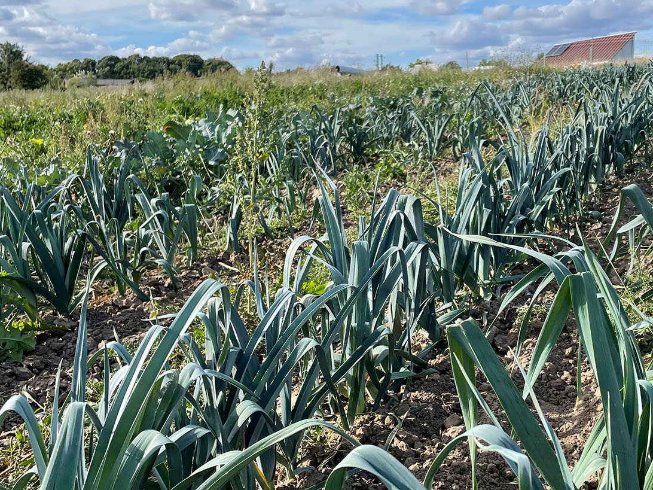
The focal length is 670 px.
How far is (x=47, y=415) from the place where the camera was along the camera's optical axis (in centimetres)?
215

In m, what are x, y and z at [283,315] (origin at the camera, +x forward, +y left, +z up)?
(1.57, 0.10, -0.16)

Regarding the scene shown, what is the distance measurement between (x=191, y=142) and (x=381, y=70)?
12702 mm

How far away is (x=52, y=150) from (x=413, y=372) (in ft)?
17.7

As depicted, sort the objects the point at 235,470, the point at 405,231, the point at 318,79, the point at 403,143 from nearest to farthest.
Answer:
the point at 235,470 < the point at 405,231 < the point at 403,143 < the point at 318,79

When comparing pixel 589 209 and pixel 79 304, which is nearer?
pixel 79 304

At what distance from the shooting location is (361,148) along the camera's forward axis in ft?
20.0

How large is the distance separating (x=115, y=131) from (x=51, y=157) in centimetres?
107

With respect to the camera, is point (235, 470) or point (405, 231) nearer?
point (235, 470)

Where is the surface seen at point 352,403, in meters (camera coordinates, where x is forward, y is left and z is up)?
(1.82, -0.07, -0.43)

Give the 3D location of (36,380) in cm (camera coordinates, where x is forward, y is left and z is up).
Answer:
(250, 103, -49)

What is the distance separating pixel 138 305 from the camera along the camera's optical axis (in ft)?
10.3

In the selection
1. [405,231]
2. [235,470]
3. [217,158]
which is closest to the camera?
[235,470]

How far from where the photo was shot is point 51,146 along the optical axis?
6782 millimetres

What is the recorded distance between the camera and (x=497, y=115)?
22.2 feet

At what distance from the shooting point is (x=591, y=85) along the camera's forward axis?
823cm

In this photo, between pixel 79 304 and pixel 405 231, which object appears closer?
pixel 405 231

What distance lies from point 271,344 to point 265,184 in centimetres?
298

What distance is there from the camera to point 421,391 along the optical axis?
2115 millimetres

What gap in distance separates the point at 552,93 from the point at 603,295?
7.73 metres

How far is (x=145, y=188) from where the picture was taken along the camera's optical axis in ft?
16.6

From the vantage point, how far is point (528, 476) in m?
0.80

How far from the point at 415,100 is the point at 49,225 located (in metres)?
6.65
